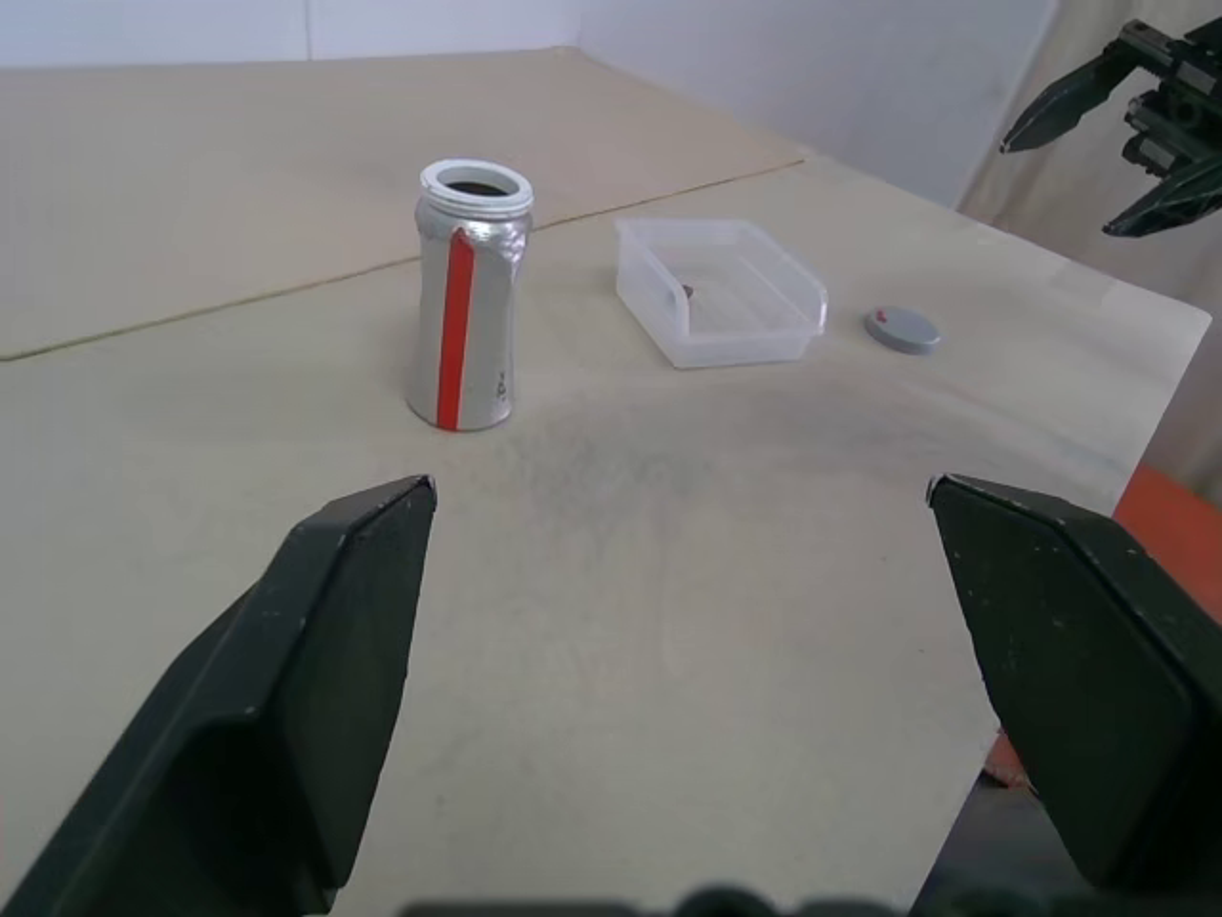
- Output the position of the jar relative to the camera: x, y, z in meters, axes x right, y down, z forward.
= (-0.057, -0.068, 0.303)
